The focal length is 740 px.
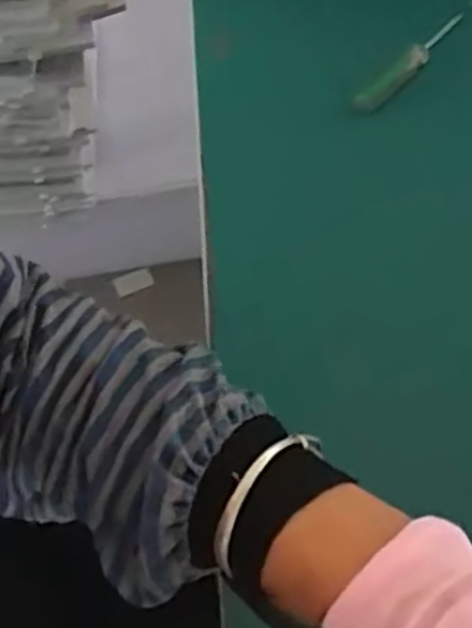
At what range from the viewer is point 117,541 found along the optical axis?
0.291 m

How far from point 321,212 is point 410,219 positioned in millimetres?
69

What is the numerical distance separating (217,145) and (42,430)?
1.084ft

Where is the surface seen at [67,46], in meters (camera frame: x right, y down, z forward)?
(-0.137, -0.218, 0.573)

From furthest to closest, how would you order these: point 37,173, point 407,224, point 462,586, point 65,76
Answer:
point 37,173
point 65,76
point 407,224
point 462,586

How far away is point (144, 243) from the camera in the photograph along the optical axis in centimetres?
100.0

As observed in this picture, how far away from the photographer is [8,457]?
0.306 m

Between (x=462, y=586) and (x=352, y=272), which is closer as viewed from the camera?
(x=462, y=586)

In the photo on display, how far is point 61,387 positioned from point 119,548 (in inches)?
2.53

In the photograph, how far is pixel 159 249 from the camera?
1003 millimetres

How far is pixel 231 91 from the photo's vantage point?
0.538 meters

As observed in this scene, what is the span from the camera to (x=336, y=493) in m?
0.270

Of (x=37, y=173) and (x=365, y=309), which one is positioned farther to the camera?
(x=37, y=173)

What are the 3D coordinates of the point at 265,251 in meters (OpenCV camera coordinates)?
(0.024, -0.054, 0.610)

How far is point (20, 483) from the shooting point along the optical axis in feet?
1.033

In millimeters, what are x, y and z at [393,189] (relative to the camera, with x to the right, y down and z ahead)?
(120, -98, 566)

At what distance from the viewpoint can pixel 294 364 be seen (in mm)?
621

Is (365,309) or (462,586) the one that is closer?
(462,586)

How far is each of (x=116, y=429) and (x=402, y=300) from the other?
1.155 feet

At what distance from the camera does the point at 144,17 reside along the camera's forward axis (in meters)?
1.004

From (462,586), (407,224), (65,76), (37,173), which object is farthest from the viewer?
(37,173)

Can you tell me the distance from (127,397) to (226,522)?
60mm

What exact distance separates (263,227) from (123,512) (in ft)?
1.163
